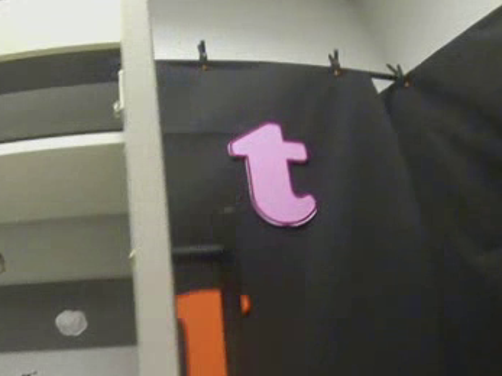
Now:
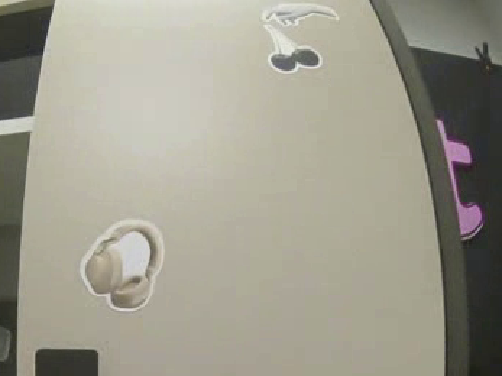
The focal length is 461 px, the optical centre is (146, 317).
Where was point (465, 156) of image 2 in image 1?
[300, 154]
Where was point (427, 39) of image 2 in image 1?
[302, 50]
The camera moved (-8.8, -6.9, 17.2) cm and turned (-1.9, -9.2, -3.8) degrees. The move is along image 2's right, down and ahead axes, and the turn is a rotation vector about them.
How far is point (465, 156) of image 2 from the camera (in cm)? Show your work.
Same point in image 1: (300, 154)
Lens distortion: too large to triangulate
Estimated depth ≈ 70.0 cm
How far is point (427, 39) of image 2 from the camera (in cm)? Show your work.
Same point in image 1: (302, 50)
Lens distortion: too large to triangulate
Estimated depth ≈ 114.9 cm
